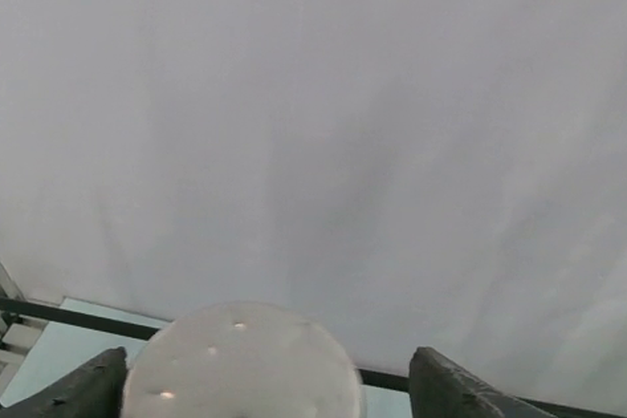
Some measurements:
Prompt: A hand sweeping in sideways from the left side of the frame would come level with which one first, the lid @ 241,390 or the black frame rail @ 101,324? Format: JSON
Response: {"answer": "the black frame rail"}

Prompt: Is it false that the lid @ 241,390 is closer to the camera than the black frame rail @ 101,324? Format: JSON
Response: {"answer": "no"}

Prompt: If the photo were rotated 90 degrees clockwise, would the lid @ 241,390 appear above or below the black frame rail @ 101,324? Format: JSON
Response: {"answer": "below"}

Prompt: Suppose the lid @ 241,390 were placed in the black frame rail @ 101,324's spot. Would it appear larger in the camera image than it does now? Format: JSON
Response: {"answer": "no"}

